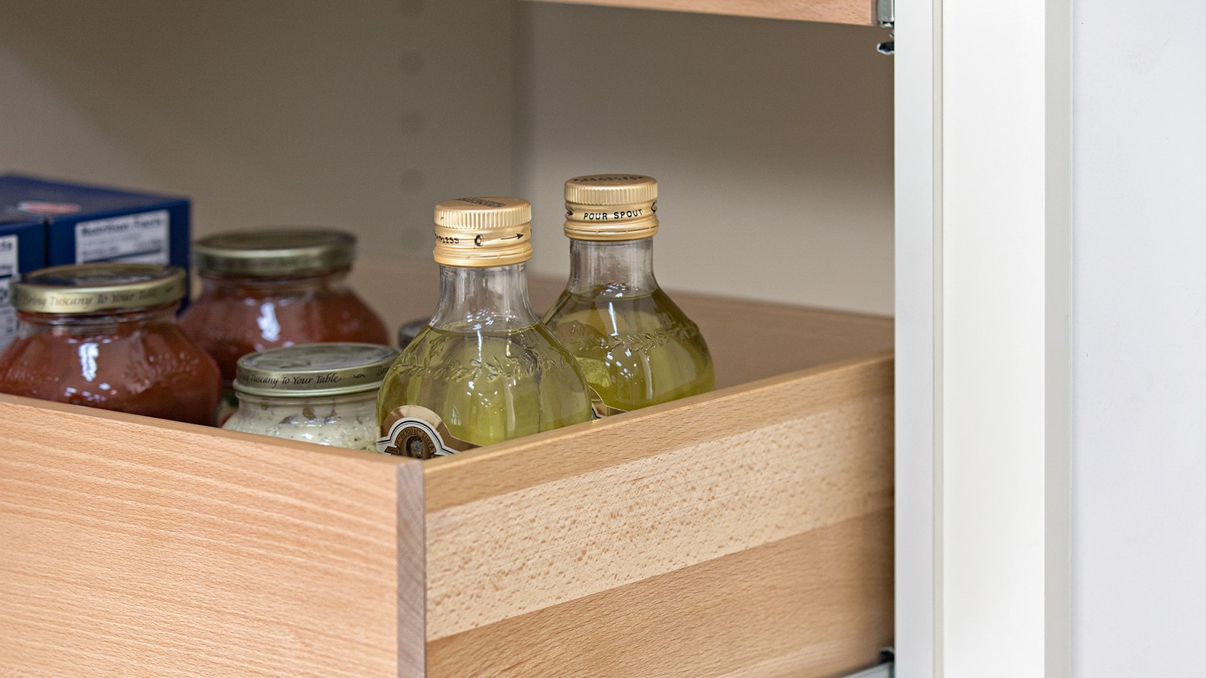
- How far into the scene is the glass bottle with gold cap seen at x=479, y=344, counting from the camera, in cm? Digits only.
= 92.0
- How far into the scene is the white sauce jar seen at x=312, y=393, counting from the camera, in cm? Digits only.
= 96.1
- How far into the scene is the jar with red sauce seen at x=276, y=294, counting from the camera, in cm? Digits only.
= 117.3
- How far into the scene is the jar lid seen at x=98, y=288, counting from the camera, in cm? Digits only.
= 101.1
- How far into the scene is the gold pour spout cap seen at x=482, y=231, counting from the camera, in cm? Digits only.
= 89.4
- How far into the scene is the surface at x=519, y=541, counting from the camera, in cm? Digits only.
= 85.9
